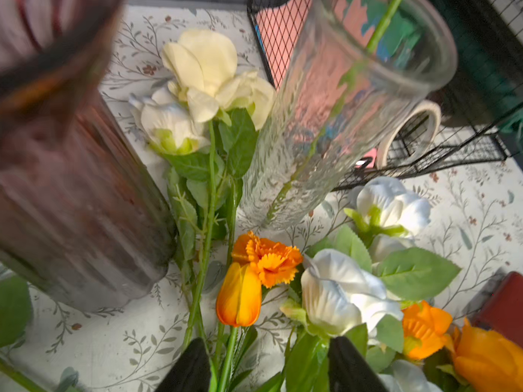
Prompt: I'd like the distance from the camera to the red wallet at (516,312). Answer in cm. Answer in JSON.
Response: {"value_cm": 29.3}

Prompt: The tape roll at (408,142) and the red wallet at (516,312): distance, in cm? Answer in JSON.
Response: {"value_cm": 23.3}

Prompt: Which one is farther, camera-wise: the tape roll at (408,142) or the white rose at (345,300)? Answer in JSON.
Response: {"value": "tape roll"}

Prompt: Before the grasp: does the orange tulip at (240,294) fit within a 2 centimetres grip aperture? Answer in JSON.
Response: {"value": false}

